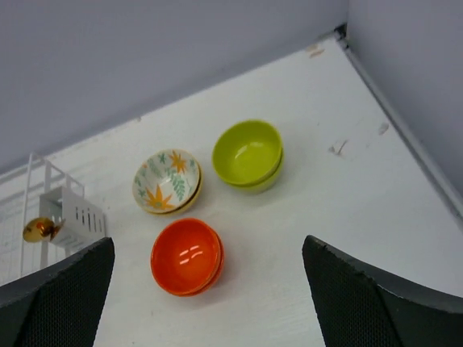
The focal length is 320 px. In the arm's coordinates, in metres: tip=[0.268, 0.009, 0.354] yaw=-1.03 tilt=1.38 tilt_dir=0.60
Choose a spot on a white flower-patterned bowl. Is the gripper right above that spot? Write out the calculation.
White flower-patterned bowl: at (166, 181)
Going straight down, the gripper lands at: (291, 322)
Gap right in the image ≈ -0.190 m
Gap up in the image ≈ 0.246 m
Image right, in the arm's axes = (cos(yaw), sin(yaw)) = (cos(-1.03), sin(-1.03)) = (0.515, -0.857)
Image up, in the arm's axes = (-sin(yaw), cos(yaw)) = (0.857, 0.515)
Move = gap right * image right + gap up * image up = -0.190 * (0.515, -0.857) + 0.246 * (0.857, 0.515) = (0.113, 0.290) m
Goal = tip + move = (0.268, 0.009) + (0.113, 0.290) = (0.381, 0.299) m
Length of the move = sqrt(0.113^2 + 0.290^2) = 0.311 m
Lined up (within 0.02 m)? 0.311 >= 0.02, so no
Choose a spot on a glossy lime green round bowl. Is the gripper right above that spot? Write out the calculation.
Glossy lime green round bowl: at (247, 153)
Going straight down, the gripper lands at: (291, 322)
Gap right in the image ≈ -0.039 m
Gap up in the image ≈ 0.267 m
Image right, in the arm's axes = (cos(yaw), sin(yaw)) = (cos(-1.03), sin(-1.03)) = (0.515, -0.857)
Image up, in the arm's axes = (-sin(yaw), cos(yaw)) = (0.857, 0.515)
Move = gap right * image right + gap up * image up = -0.039 * (0.515, -0.857) + 0.267 * (0.857, 0.515) = (0.209, 0.171) m
Goal = tip + move = (0.268, 0.009) + (0.209, 0.171) = (0.477, 0.180) m
Length of the move = sqrt(0.209^2 + 0.171^2) = 0.270 m
Lined up (within 0.02 m)? 0.270 >= 0.02, so no
